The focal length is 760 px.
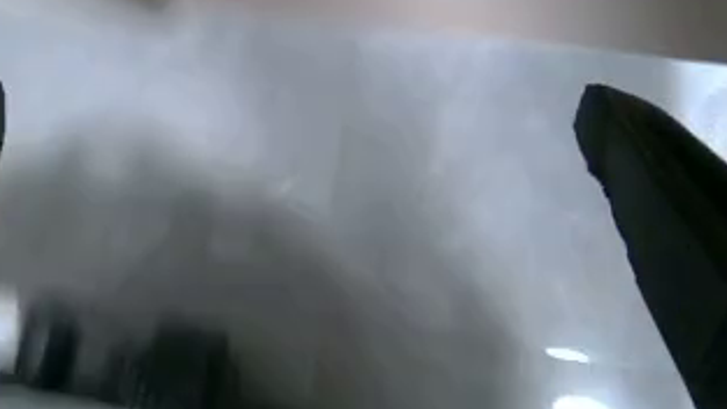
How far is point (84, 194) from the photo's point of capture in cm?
68.5

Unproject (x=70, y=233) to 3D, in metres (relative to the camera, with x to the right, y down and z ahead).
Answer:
(-0.276, 0.029, 0.691)

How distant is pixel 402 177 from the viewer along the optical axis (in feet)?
2.170

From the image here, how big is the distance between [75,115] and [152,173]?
9.2cm

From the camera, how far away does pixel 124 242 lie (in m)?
0.688

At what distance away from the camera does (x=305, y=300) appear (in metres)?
0.682

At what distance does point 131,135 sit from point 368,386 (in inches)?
12.06

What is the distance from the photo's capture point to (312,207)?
67.1 cm

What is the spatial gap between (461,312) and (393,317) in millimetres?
56

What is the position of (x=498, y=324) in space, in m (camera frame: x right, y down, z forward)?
(0.108, 0.097, 0.671)

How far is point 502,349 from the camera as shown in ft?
2.210

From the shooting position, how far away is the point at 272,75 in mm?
658

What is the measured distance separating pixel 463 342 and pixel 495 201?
12.3cm

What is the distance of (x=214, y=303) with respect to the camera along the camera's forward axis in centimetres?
69.0

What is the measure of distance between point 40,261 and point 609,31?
52.8 cm

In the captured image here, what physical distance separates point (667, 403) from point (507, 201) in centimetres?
20.1

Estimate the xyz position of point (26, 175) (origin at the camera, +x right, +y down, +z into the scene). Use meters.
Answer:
(-0.321, -0.026, 0.688)

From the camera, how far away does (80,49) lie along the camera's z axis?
66.6cm
